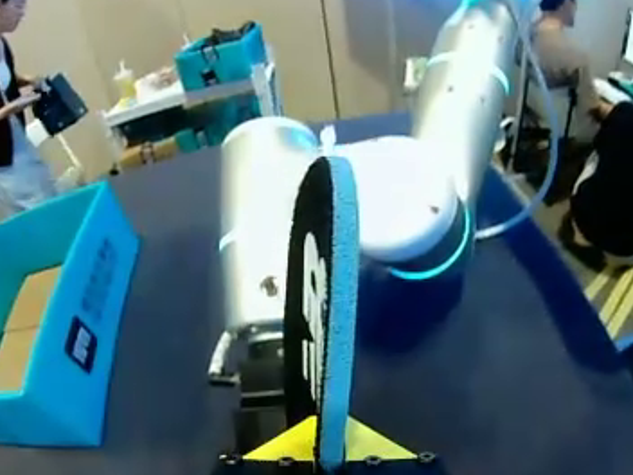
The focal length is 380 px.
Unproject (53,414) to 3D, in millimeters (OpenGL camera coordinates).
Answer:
(-279, -175, -295)

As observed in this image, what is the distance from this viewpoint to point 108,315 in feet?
1.528

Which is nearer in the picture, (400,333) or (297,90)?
(400,333)

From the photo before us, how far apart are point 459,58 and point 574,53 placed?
1.422 meters

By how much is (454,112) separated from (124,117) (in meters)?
1.560

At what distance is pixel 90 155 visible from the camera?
221.6 centimetres

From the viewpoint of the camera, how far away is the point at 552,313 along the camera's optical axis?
0.407m

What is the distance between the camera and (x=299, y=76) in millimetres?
2028

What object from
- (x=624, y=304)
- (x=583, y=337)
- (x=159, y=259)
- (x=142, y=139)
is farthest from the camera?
(x=142, y=139)

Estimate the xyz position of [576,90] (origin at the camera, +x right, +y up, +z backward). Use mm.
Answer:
(1130, 682, -1308)

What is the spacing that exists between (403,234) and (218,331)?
298 millimetres

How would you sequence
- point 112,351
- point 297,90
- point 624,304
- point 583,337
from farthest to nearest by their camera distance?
point 297,90 > point 624,304 > point 112,351 > point 583,337

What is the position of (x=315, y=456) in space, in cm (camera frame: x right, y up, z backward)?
(-0.1, -5.6, -8.6)

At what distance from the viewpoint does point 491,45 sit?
362mm

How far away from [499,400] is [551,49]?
1600 millimetres

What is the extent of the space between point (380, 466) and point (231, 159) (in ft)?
0.965

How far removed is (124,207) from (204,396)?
497 mm

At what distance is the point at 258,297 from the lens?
276mm

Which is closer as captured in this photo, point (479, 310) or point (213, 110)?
point (479, 310)

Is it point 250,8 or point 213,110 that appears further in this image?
point 250,8

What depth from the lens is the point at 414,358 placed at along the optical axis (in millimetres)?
399

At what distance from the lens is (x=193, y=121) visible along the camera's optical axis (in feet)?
5.232

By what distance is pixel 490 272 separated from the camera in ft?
1.548
